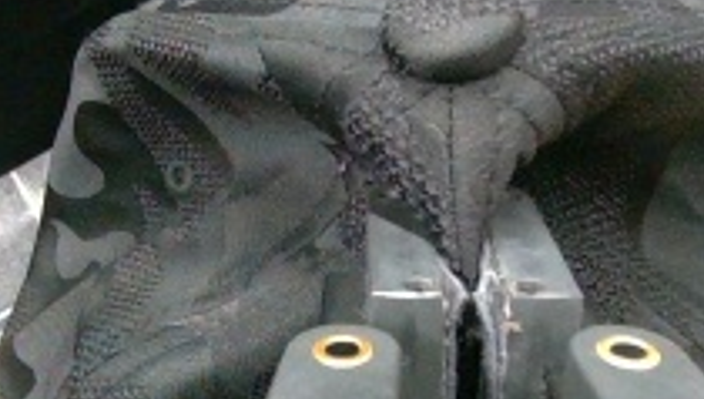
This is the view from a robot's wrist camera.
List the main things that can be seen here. Camouflage-pattern cap, two grey gripper jaws
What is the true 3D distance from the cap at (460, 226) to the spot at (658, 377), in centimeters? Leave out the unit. 3.1
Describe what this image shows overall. A close-up shows dark grey fabric with a camouflage pattern, mesh-like texture and a covered button, filling most of the view. Two grey gripper jaws come in from the bottom, with a fold of the fabric between them. The corner at the upper left is black, with a lighter surface just below it.
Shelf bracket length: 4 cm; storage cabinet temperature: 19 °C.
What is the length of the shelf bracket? The shelf bracket is 4 cm long.
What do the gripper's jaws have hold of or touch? A fold of the dark fabric cap
